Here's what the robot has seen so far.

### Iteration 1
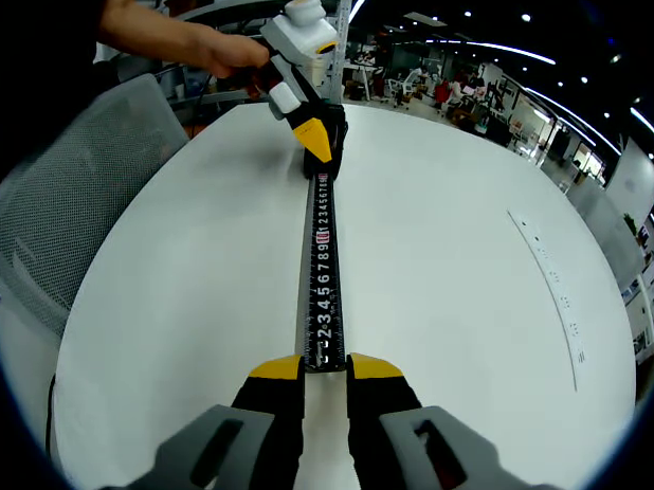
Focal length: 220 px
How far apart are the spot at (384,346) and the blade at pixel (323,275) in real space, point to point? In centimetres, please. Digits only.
6.7

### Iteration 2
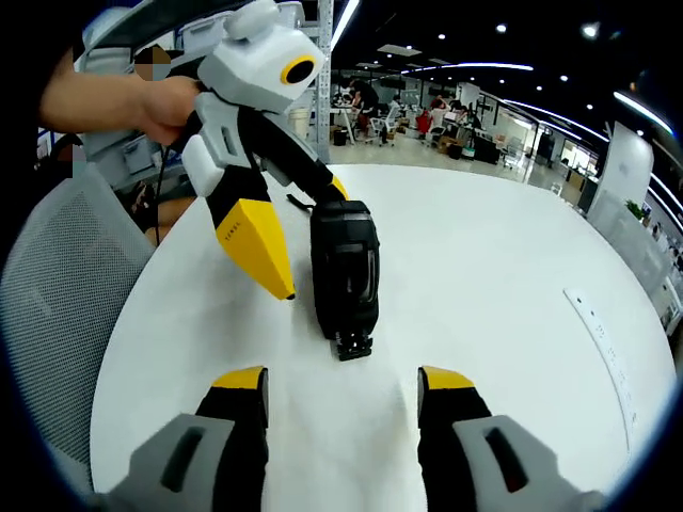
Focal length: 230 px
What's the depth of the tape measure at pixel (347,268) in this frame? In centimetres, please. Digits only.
13.8
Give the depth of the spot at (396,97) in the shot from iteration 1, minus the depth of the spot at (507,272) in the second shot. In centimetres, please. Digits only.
324.1
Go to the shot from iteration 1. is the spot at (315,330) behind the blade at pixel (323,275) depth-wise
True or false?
False.
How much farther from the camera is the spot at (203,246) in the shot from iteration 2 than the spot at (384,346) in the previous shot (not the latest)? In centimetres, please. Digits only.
11.9
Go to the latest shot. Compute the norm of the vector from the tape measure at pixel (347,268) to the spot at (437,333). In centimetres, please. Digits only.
10.2
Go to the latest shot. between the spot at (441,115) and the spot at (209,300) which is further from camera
spot at (441,115)
